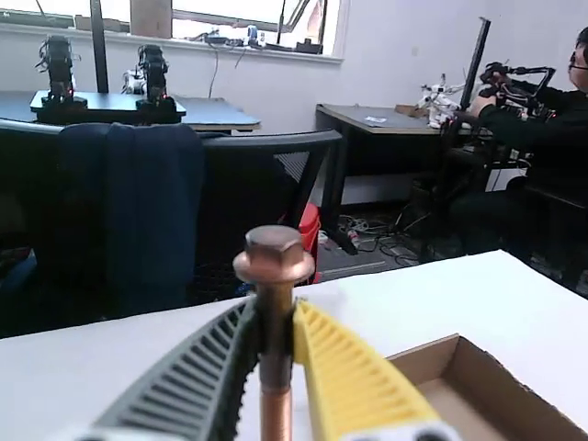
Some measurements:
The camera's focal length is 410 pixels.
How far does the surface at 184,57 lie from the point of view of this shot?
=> About 205.2 cm.
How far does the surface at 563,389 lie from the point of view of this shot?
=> About 49.3 cm.
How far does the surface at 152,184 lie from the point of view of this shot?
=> About 60.9 cm.
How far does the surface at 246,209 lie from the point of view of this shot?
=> About 79.1 cm.
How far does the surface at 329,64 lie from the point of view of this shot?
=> About 234.9 cm.
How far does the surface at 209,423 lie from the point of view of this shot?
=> About 7.9 cm.
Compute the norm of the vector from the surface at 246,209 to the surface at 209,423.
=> About 71.8 cm.
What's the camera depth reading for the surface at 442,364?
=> About 45.4 cm.
